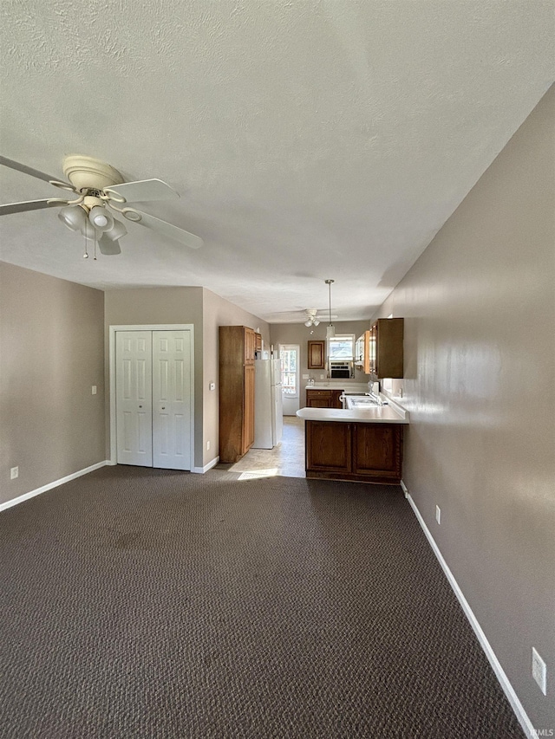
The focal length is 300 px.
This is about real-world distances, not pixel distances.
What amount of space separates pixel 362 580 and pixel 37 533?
288 centimetres

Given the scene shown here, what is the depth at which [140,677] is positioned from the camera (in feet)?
4.94

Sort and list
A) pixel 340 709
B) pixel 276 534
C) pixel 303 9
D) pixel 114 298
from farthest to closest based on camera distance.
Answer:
pixel 114 298 → pixel 276 534 → pixel 340 709 → pixel 303 9

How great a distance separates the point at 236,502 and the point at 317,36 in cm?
361

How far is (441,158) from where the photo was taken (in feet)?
5.12

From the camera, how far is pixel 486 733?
128 cm

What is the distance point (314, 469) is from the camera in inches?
158

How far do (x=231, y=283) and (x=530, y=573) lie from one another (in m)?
3.84

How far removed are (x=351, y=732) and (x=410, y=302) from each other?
132 inches

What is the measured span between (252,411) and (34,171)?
455 centimetres

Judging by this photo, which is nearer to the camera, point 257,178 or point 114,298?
point 257,178

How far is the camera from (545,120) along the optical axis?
1.18 meters

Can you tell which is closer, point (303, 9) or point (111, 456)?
point (303, 9)

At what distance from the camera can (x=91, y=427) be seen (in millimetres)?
4406

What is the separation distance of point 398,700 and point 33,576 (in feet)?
8.18

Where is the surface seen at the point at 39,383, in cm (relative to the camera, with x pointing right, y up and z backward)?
(-287, -17, -365)

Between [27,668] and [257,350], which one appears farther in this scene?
[257,350]

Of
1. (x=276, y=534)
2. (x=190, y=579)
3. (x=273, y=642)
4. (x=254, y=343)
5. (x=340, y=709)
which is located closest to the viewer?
(x=340, y=709)

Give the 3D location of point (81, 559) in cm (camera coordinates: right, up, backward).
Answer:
(-157, -152, -243)

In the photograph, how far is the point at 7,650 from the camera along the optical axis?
166cm

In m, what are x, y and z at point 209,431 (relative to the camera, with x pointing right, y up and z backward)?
(-1.01, -0.92, -4.52)

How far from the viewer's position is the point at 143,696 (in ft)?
4.66

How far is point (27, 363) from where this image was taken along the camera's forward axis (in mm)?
3521
